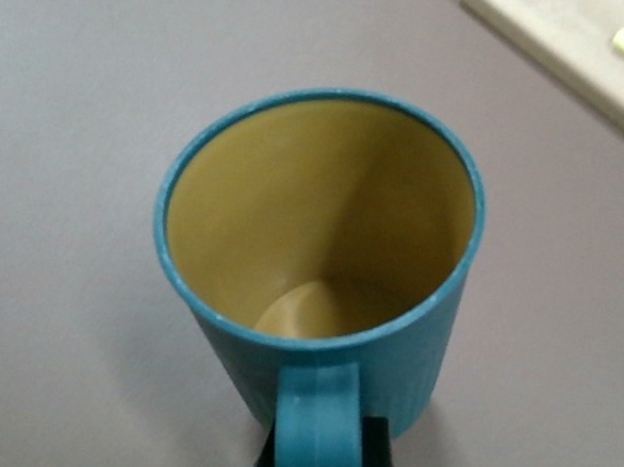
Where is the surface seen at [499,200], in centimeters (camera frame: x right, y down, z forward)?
(10.1, -1.7, 29.4)

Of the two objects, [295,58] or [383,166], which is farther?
[295,58]

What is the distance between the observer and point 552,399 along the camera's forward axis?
0.231 m

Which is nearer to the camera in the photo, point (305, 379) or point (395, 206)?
point (305, 379)

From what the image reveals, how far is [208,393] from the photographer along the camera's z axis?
23.8 cm

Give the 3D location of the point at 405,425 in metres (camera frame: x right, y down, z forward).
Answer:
(0.032, 0.066, 0.188)

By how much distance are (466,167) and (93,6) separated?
13.49 inches

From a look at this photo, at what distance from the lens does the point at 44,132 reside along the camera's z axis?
1.077 ft

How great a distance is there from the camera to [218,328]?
0.124 meters

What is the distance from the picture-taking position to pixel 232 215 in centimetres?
17.6

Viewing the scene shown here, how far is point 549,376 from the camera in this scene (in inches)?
9.30

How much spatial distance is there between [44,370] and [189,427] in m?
0.069

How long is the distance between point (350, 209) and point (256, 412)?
73 millimetres

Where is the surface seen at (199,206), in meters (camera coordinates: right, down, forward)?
(-0.031, -0.007, 0.161)

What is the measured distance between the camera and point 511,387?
0.769ft

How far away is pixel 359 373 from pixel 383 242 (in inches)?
3.25

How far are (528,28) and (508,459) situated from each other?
0.274m

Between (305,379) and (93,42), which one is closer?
(305,379)

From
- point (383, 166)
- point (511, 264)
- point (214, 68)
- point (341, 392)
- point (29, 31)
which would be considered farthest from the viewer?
point (29, 31)

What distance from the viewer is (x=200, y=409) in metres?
0.234

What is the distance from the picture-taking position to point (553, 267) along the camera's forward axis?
0.882 ft

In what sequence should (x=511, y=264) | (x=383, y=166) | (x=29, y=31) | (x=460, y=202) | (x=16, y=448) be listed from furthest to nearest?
(x=29, y=31), (x=511, y=264), (x=16, y=448), (x=383, y=166), (x=460, y=202)

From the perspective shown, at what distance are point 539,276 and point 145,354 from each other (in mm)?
186
